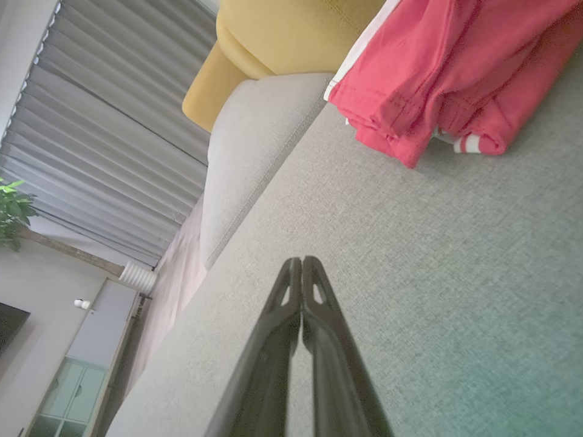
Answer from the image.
distance from camera to the garment at (x=456, y=67): 15 cm
farther target (the point at (x=177, y=143), the point at (x=507, y=203)): the point at (x=177, y=143)
measured depth of the point at (x=28, y=346): 233 cm
sensor-to-point at (x=92, y=221) distance: 381 cm
the point at (x=17, y=216) z distance from camera: 304 cm
depth of the point at (x=340, y=208): 24 cm
the point at (x=272, y=142) depth: 68 cm
3D dist the point at (x=92, y=221) to the garment at (x=456, y=67): 448 cm
